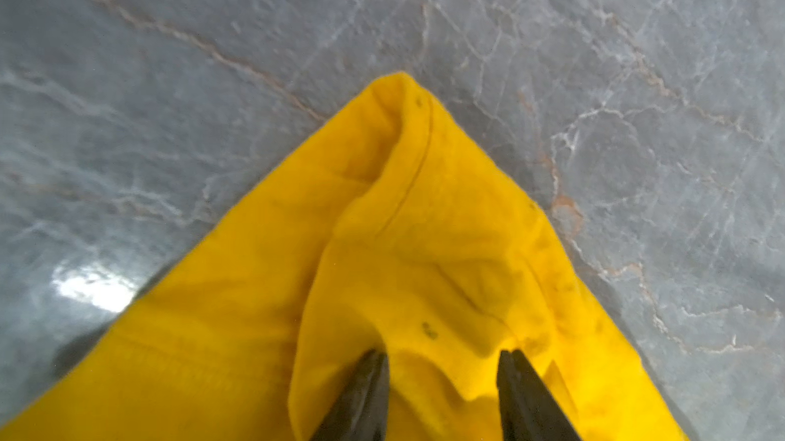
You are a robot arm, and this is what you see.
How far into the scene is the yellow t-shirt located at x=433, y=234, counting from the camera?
From where the picture was taken, the yellow t-shirt located at x=433, y=234 is about 8.6 cm away.
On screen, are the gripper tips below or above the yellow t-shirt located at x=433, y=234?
The gripper tips appear below the yellow t-shirt located at x=433, y=234 in the image.
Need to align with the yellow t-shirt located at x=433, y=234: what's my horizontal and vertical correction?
Centering the claw on the yellow t-shirt located at x=433, y=234 means moving it 0.2 cm to the left and 3.6 cm up.
